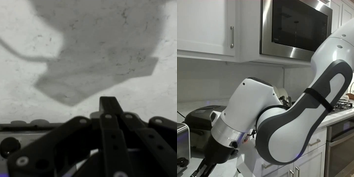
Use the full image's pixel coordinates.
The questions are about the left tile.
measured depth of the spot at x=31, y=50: 0.190 m.
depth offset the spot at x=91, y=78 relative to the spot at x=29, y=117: -0.049 m.
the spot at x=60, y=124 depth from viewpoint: 0.321 m.
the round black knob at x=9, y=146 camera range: 0.259 m.
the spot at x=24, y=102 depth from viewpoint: 0.258 m.
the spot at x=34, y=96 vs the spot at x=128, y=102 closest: The spot at x=34, y=96.
